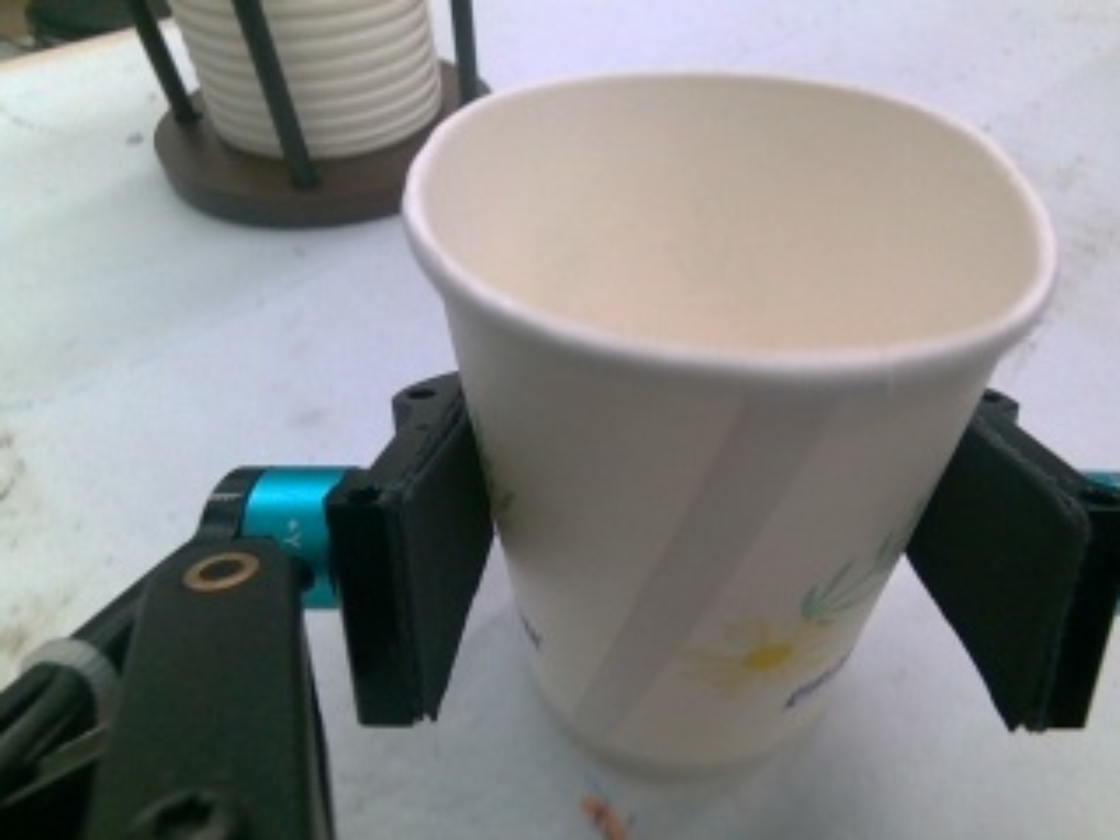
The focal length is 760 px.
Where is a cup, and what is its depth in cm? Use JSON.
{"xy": [736, 253], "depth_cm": 10.5}
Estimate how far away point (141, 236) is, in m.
0.217
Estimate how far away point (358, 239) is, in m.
0.218
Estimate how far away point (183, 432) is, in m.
0.164
